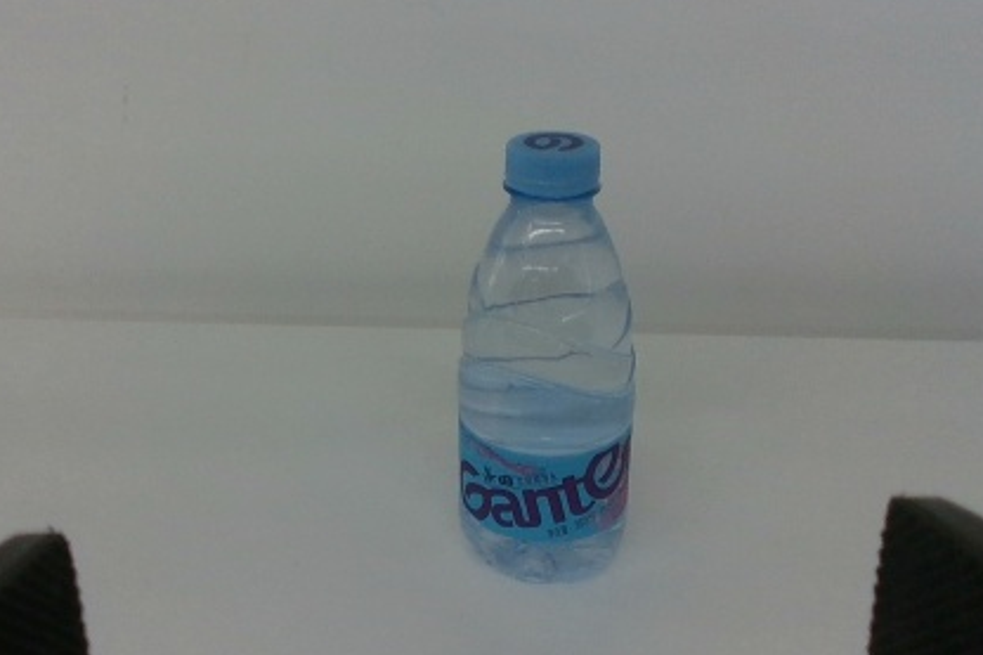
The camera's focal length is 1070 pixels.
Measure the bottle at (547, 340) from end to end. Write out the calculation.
Physical size ≈ 16.1 cm
Edges: (547, 133), (547, 580)
Apparent size = 580 - 133 = 447 px
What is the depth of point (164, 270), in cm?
66.3
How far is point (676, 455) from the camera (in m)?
0.481
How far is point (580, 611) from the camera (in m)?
0.387
